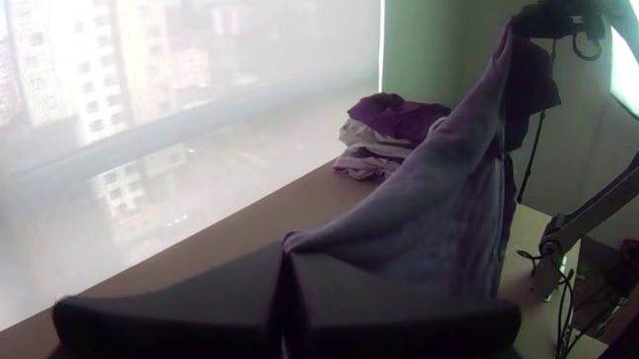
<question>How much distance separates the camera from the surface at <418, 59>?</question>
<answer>146.6 cm.</answer>
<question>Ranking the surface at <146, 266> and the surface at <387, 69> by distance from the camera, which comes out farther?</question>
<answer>The surface at <387, 69>.</answer>
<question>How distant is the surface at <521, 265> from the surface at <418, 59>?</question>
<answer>110.8 cm.</answer>
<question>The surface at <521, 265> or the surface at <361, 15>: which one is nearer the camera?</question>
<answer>The surface at <521, 265>.</answer>
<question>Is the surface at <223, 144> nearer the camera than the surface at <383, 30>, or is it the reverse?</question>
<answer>The surface at <223, 144>.</answer>
